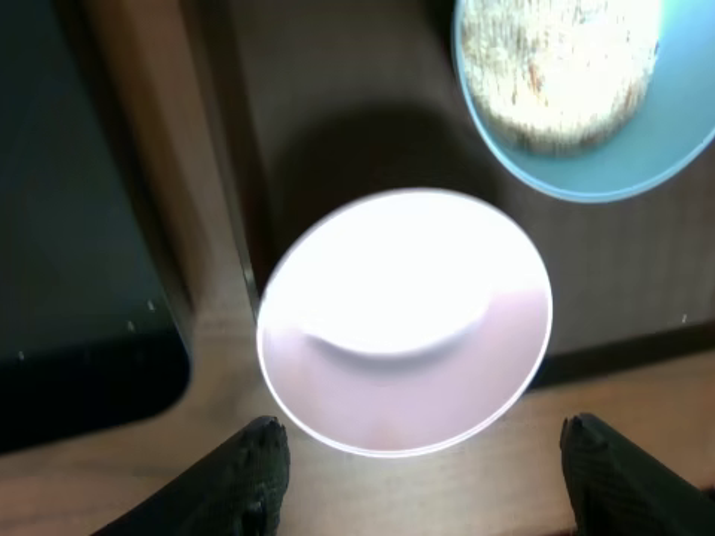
Facing the lens head-on, would the rice be off to your right or left?
Answer: left
If I flick the rice sideways toward whichever left-or-right border of the image is closest, does it go right or left?
Answer: right
